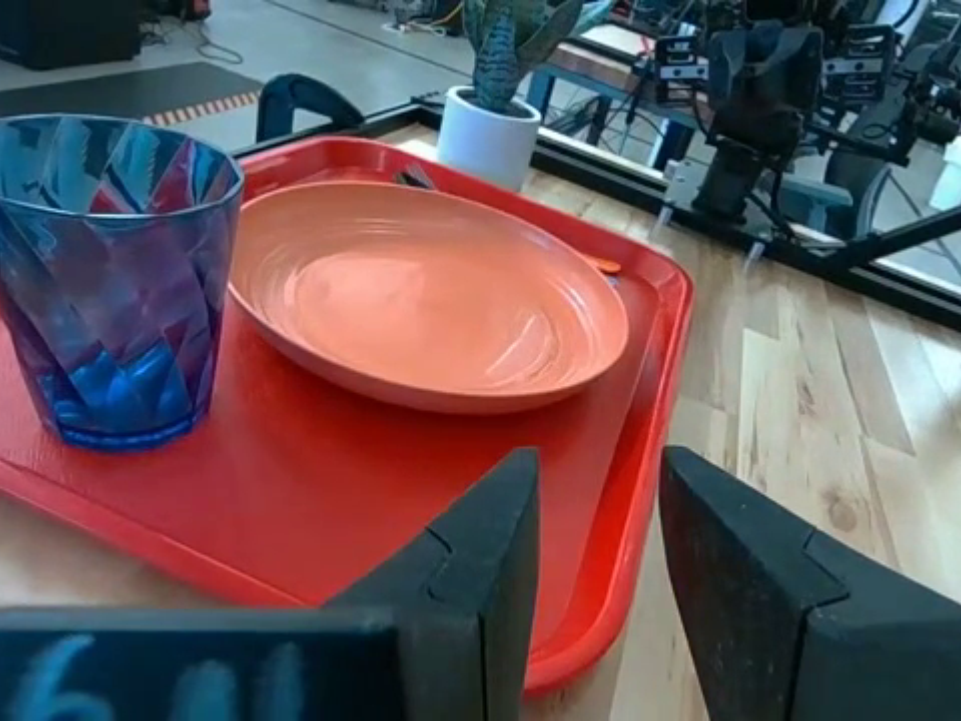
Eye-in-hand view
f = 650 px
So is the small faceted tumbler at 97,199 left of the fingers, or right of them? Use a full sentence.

Relative to the gripper, the small faceted tumbler at 97,199 is on the left.

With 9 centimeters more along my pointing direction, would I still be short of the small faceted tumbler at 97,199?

yes

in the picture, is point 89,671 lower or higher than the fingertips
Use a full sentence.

In the picture, point 89,671 appears lower than the fingertips.

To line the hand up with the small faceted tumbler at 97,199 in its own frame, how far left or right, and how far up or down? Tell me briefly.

Move 19.4 centimeters left and 3.0 centimeters up.

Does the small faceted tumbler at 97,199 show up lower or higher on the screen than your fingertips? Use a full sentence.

In the photo, the small faceted tumbler at 97,199 appears higher than the fingertips.

